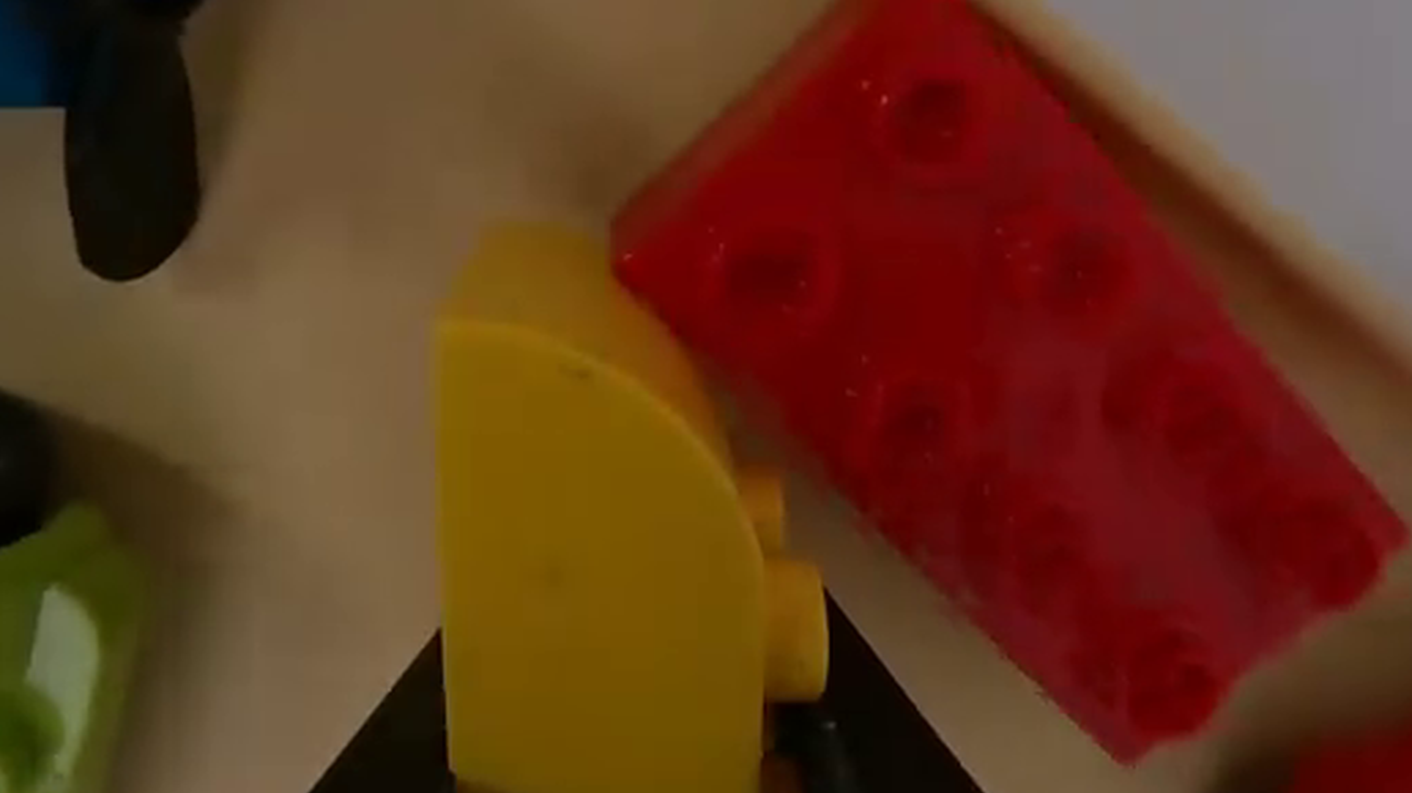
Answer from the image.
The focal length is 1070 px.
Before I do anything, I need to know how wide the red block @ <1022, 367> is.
35 mm
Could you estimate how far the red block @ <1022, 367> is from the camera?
91 mm
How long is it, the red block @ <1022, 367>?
71 mm
